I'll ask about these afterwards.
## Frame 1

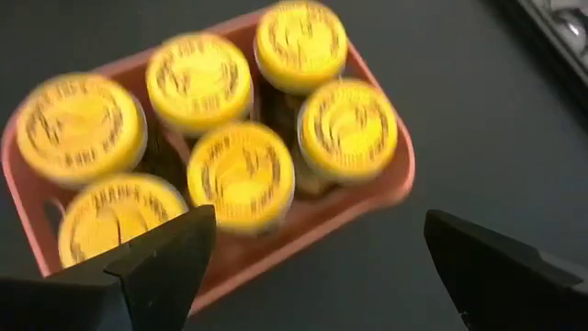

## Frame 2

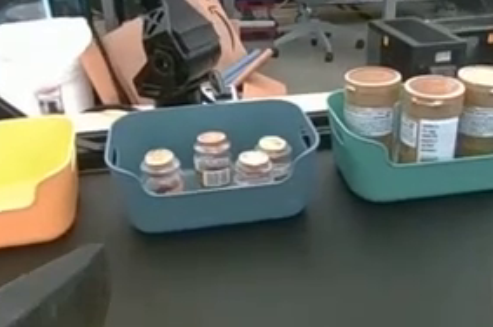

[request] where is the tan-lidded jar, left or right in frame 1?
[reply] Left
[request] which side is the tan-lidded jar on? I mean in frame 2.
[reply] Right
